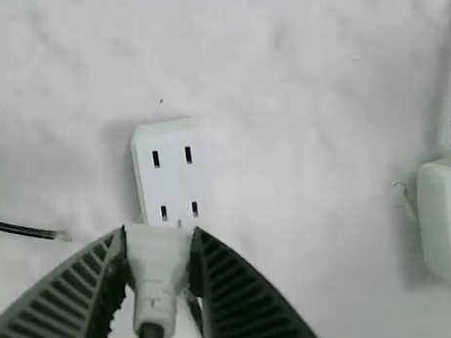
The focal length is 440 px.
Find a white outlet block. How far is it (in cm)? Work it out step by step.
Position in the image: (171, 178)
Opposite edges: (136, 178), (205, 167)
Size in pixels = sqrt((205 - 136)^2 + (178 - 167)^2) = 70 px
Actual size ≈ 2.8 cm
Depth = focal length * actual size / size in pixels = 440 * 2.8 / 70 = 17.6 cm
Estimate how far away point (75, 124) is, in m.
0.185
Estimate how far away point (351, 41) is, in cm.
17.0
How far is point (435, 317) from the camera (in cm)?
20.7
